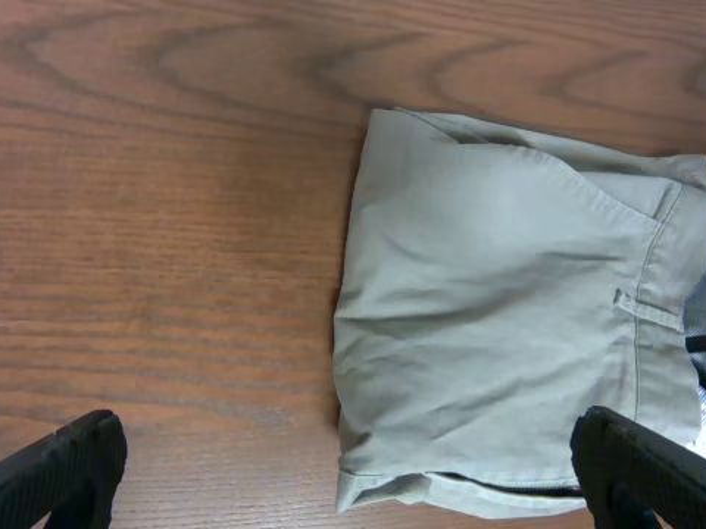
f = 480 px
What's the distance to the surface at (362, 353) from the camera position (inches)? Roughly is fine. The surface at (362, 353) sits about 12 in away.
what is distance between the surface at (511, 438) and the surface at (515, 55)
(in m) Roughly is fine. They're about 0.29 m apart.
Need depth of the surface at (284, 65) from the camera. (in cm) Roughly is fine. The depth is 35 cm.
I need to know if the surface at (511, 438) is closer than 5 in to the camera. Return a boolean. False
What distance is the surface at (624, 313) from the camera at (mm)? Its depth is about 326 mm.
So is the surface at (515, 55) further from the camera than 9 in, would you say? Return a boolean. True
